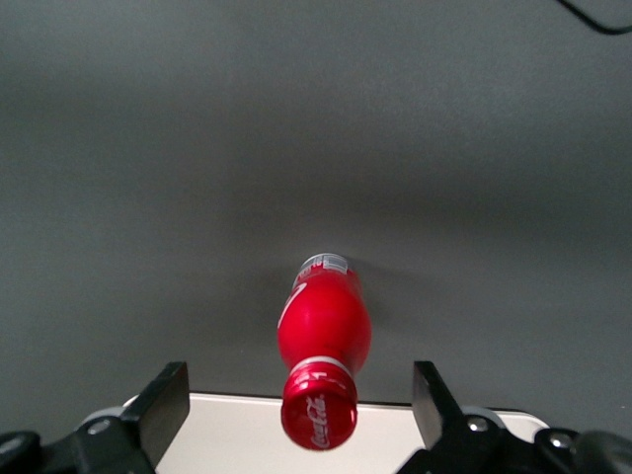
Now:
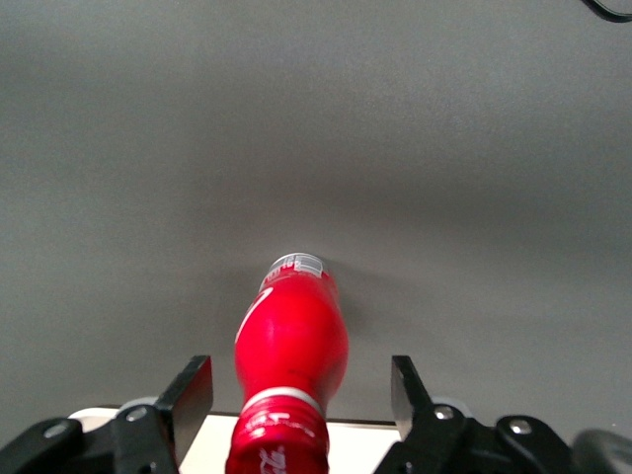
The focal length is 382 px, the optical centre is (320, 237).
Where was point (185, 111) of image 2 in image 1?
[224, 132]
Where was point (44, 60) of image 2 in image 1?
[107, 95]
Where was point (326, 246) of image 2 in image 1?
[350, 246]
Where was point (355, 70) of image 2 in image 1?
[371, 90]
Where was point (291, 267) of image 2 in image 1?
[320, 265]
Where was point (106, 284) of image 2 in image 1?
[160, 284]
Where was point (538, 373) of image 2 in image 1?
[548, 359]
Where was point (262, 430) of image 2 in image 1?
[306, 383]
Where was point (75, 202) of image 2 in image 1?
[133, 214]
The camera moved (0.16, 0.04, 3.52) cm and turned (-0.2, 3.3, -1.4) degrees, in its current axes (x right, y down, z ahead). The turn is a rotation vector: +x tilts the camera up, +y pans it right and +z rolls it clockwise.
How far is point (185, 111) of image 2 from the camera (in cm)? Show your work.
In image 1: (224, 132)
Lens distortion: small
Without the rotation = (224, 132) rotated by (0.2, -3.3, 1.4) degrees = (203, 126)
Shift in x = 203 − 185 = 18 px
Pixels from centre = 203 − 320 = -117 px
Depth = (focal length × move right − pixels from centre × move ahead) / shift = (382 × 0.16 − (-117) × 3.52) / 18 = (61.12 − (-411.84)) / 18 = 472.96 / 18 = 26.3 cm
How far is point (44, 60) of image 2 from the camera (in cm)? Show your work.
In image 1: (107, 95)
Lens distortion: small
Without the rotation = (107, 95) rotated by (0.2, -3.3, 1.4) degrees = (81, 83)
Shift in x = 81 − 44 = 37 px
Pixels from centre = 81 − 320 = -239 px
Depth = (focal length × move right − pixels from centre × move ahead) / shift = (382 × 0.16 − (-239) × 3.52) / 37 = (61.12 − (-841.28)) / 37 = 902.4 / 37 = 24.4 cm
